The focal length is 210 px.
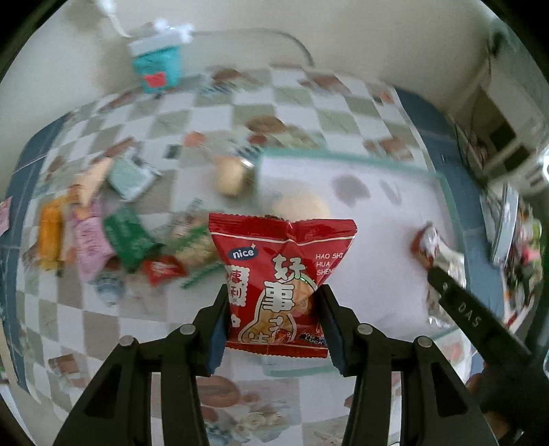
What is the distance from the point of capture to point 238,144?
25.8 centimetres

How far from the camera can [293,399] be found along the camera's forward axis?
0.17 m

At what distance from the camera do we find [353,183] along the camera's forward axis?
0.25 metres

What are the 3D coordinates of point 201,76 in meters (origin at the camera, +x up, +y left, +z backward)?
(0.314, 0.143, -0.310)

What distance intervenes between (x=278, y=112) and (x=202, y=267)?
9.88 inches

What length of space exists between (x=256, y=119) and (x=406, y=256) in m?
0.28

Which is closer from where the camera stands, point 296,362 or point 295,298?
point 295,298

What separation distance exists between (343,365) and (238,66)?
0.48m

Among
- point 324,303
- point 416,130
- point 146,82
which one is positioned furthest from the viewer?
point 416,130

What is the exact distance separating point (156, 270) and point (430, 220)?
361 millimetres

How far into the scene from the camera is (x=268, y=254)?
0.302ft

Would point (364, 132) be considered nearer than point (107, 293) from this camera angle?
No

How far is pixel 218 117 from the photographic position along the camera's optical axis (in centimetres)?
27.3

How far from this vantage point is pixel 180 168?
241mm

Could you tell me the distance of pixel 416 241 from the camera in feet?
0.75

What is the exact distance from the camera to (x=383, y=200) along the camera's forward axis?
0.25 m

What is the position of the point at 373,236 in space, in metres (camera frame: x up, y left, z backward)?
(0.000, -0.120, -0.234)

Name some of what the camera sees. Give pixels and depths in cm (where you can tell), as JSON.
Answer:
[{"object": "plug", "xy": [158, 65]}, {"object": "wrapped bun", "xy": [230, 175], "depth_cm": 21.0}]
